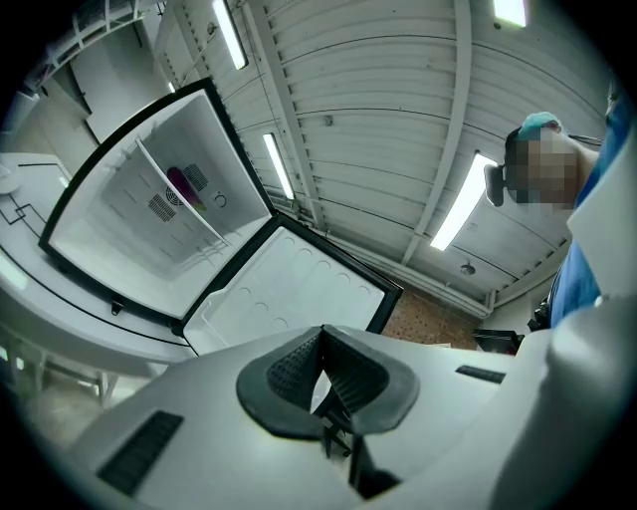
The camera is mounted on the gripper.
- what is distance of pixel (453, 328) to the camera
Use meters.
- 2.199 m
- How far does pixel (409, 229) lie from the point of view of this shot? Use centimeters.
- 219.6 cm
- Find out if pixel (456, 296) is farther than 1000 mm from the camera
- yes
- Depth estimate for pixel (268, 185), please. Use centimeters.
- 365.0 cm
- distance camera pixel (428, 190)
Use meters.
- 1.560 m
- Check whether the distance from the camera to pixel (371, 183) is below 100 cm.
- no
